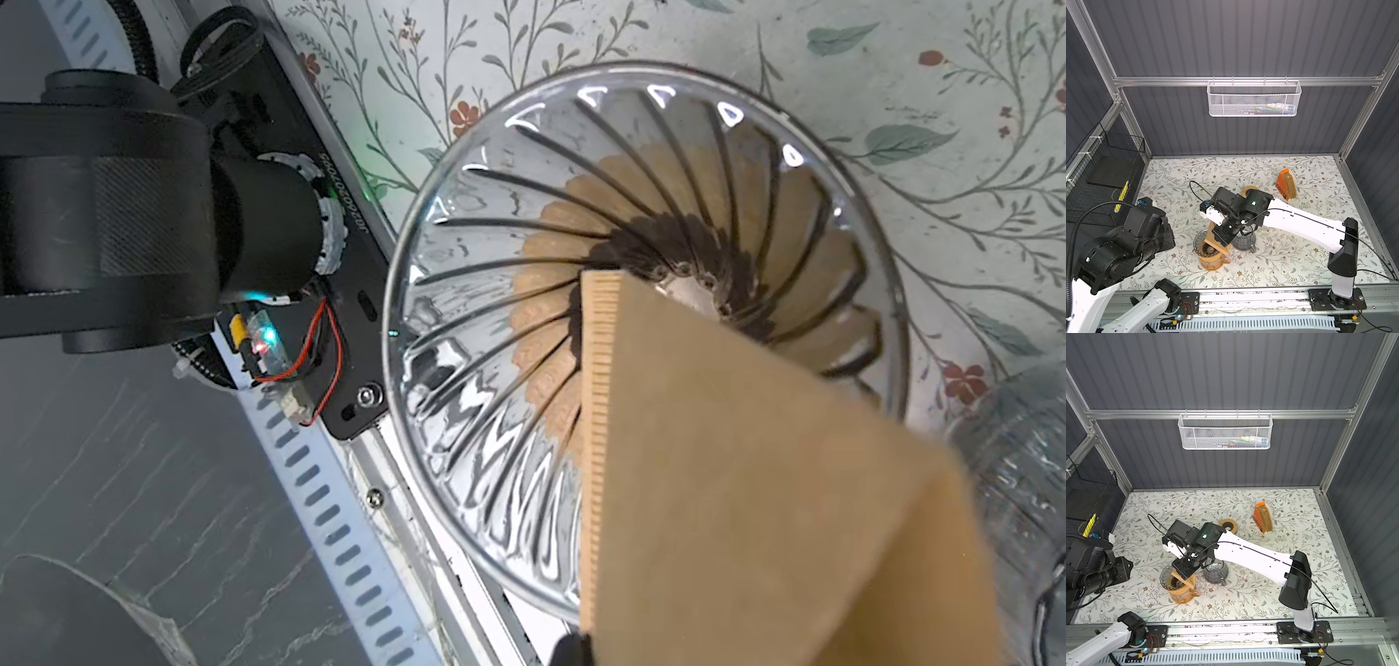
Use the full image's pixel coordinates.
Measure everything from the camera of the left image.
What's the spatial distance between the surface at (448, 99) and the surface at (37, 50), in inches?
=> Somewhere around 10.8 inches.
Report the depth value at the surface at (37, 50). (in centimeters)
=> I'd say 42.4 centimeters.
